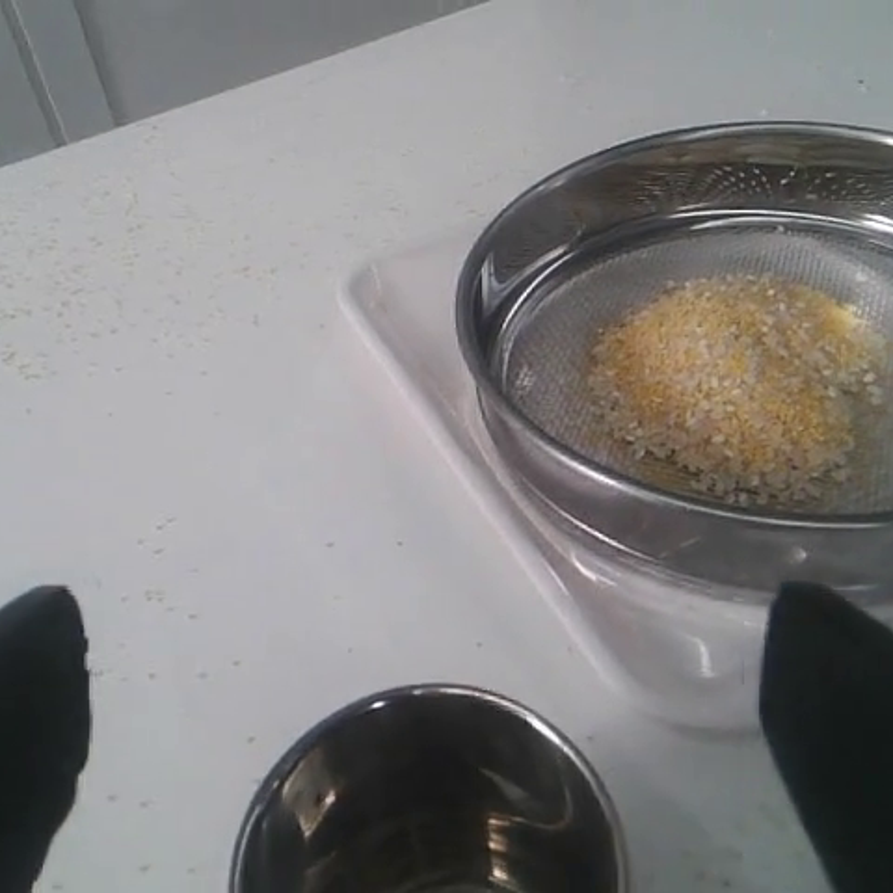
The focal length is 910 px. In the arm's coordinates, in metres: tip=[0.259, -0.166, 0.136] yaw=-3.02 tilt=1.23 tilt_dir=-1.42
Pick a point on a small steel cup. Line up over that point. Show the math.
Small steel cup: pixel (428, 799)
Going straight down, the gripper lands: below the picture
Error right in the picture ≈ -0.005 m
Error up in the picture ≈ 0.026 m
Picture right, in the arm's axes = (cos(yaw), sin(yaw)) = (cos(-3.02), sin(-3.02)) = (-0.993, -0.121)
Picture up, in the arm's axes = (-sin(yaw), cos(yaw)) = (0.121, -0.993)
Move = error right × picture right + error up × picture up = -0.005 × (-0.993, -0.121) + 0.026 × (0.121, -0.993) = (0.008, -0.025) m
New position = tip + move = (0.259, -0.166) + (0.008, -0.025) = (0.267, -0.191) m
Distance to move = √(0.008² + (-0.025)²) = 0.026 m
Lined up before the move (within 0.02 m)? 0.026 ≥ 0.02, so no
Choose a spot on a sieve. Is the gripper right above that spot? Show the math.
Sieve: pixel (713, 529)
Going straight down, the gripper lands: below the picture
Error right in the picture ≈ 0.074 m
Error up in the picture ≈ 0.100 m
Picture right, in the arm's axes = (cos(yaw), sin(yaw)) = (cos(-3.02), sin(-3.02)) = (-0.993, -0.121)
Picture up, in the arm's axes = (-sin(yaw), cos(yaw)) = (0.121, -0.993)
Move = error right × picture right + error up × picture up = 0.074 × (-0.993, -0.121) + 0.100 × (0.121, -0.993) = (-0.061, -0.108) m
New position = tip + move = (0.259, -0.166) + (-0.061, -0.108) = (0.198, -0.274) m
Distance to move = √((-0.061)² + (-0.108)²) = 0.124 m
Lined up (within 0.02 m)? 0.124 ≥ 0.02, so no
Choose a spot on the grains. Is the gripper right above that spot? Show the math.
Grains: pixel (732, 382)
Going straight down, the gripper lands: below the picture
Error right in the picture ≈ 0.100 m
Error up in the picture ≈ 0.179 m
Picture right, in the arm's axes = (cos(yaw), sin(yaw)) = (cos(-3.02), sin(-3.02)) = (-0.993, -0.121)
Picture up, in the arm's axes = (-sin(yaw), cos(yaw)) = (0.121, -0.993)
Move = error right × picture right + error up × picture up = 0.100 × (-0.993, -0.121) + 0.179 × (0.121, -0.993) = (-0.078, -0.190) m
New position = tip + move = (0.259, -0.166) + (-0.078, -0.190) = (0.181, -0.356) m
Distance to move = √((-0.078)² + (-0.190)²) = 0.205 m
Lined up (within 0.02 m)? 0.205 ≥ 0.02, so no
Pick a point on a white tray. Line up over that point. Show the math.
White tray: pixel (436, 354)
Going straight down, the gripper lands: below the picture
Error right in the picture ≈ -0.002 m
Error up in the picture ≈ 0.229 m
Picture right, in the arm's axes = (cos(yaw), sin(yaw)) = (cos(-3.02), sin(-3.02)) = (-0.993, -0.121)
Picture up, in the arm's axes = (-sin(yaw), cos(yaw)) = (0.121, -0.993)
Move = error right × picture right + error up × picture up = -0.002 × (-0.993, -0.121) + 0.229 × (0.121, -0.993) = (0.030, -0.227) m
New position = tip + move = (0.259, -0.166) + (0.030, -0.227) = (0.289, -0.393) m
Distance to move = √(0.030² + (-0.227)²) = 0.229 m
Lined up before the move (within 0.02 m)? 0.229 ≥ 0.02, so no
